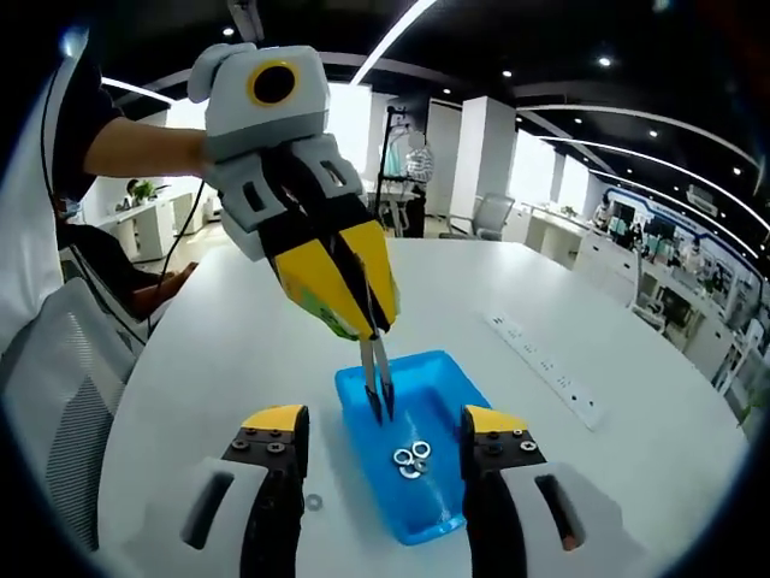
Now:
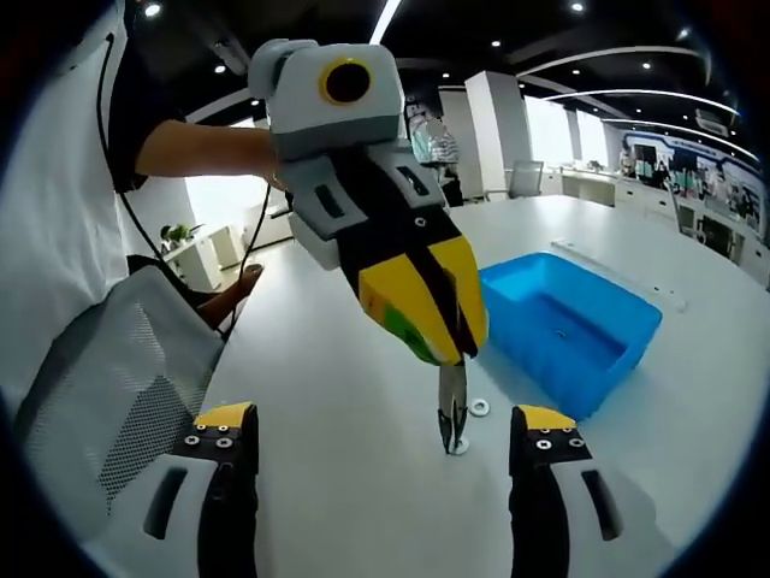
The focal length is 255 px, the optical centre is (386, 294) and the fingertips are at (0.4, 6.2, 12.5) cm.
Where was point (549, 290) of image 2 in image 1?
[440, 390]
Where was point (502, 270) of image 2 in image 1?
[401, 364]
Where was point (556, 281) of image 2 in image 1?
[446, 384]
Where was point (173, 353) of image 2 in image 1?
[94, 364]
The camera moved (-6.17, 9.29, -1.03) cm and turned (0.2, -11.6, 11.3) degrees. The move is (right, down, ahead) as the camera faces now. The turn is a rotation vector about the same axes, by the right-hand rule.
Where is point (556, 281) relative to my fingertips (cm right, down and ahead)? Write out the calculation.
Match in image 1: (446, 384)
Lens distortion: too large to triangulate
Depth: about 24.4 cm
Right of the camera: about 19.4 cm
Down from the camera: about -1.5 cm
From the fingertips = (right, down, depth) - fingertips = (19.4, -1.5, 24.4) - (0.4, 6.2, 12.5) = (19.0, -7.7, 11.9) cm
If I closed now, would that point be between the fingertips? no
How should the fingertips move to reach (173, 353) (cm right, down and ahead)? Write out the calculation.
Match in image 1: (94, 364)
Lens distortion: too large to triangulate
Depth: about 21.2 cm
Right of the camera: about -24.6 cm
Down from the camera: about 6.8 cm
From the fingertips = (right, down, depth) - fingertips = (-24.6, 6.8, 21.2) - (0.4, 6.2, 12.5) = (-25.0, 0.6, 8.7) cm
If I closed now, would that point be between the fingertips? no
